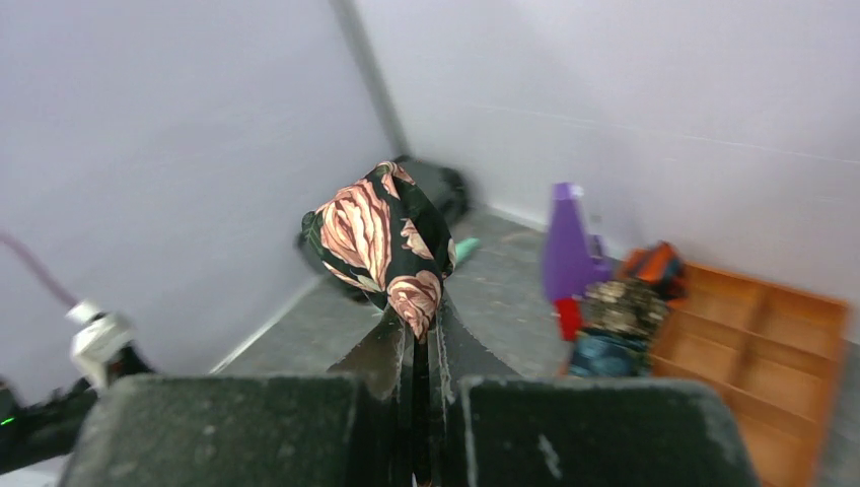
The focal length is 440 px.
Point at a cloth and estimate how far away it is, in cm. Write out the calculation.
Pixel: (377, 233)
Endpoints: (341, 189), (437, 306)
Span in the image = √((437 − 341)² + (306 − 189)²) = 151 px
Real span ≈ 4.2 cm
Depth = focal length × real span / span in the image = 440 × 4.2 / 151 = 12.2 cm
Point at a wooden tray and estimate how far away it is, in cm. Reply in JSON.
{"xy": [750, 340], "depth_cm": 55.9}
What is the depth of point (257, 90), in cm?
79.7
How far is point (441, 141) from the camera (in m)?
0.94
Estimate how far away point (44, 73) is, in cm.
59.7
